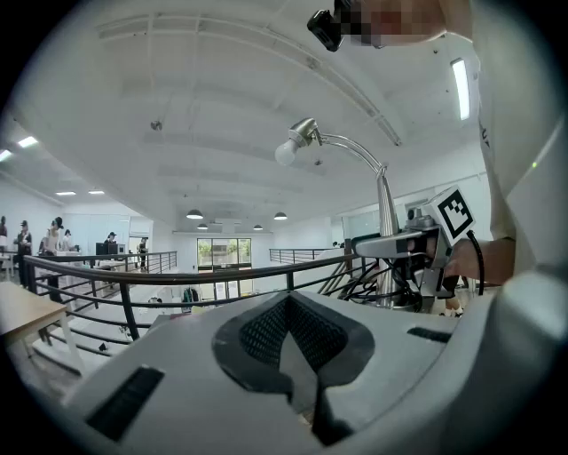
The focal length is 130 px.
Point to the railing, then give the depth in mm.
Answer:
(215, 275), 940 mm

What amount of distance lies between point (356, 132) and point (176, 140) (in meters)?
4.412

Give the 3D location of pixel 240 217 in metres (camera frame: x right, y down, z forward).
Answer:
(-2.606, -0.543, 7.466)

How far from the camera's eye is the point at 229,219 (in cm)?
688.7

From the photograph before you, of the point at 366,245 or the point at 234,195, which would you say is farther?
the point at 234,195

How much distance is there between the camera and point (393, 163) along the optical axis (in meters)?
2.994

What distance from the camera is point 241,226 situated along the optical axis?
7.530m

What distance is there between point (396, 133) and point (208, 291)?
35.358ft

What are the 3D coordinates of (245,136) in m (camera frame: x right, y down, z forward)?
(-0.956, -2.162, 2.783)

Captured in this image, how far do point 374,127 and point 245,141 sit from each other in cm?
313.8

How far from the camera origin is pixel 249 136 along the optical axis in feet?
9.186

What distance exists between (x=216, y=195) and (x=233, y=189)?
2.992 ft

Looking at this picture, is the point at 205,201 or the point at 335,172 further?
the point at 205,201

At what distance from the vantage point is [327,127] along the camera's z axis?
2566mm

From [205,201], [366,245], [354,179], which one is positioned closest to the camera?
[366,245]

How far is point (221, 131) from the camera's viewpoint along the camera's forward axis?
2.508 m

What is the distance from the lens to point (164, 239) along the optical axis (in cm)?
503.7

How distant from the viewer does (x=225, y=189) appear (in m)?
5.043
